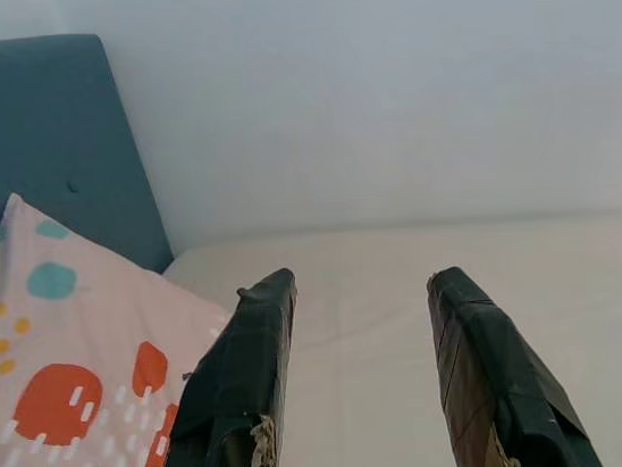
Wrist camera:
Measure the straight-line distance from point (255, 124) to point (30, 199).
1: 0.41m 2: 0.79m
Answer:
1
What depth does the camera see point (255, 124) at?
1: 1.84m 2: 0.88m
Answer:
2
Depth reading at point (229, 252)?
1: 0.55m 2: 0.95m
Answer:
2
